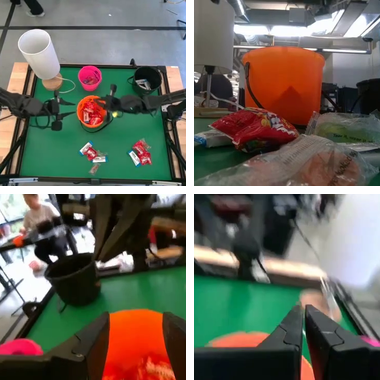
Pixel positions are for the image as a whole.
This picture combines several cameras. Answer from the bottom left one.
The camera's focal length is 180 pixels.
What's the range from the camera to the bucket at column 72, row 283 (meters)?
0.531
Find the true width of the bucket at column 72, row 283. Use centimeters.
13.6
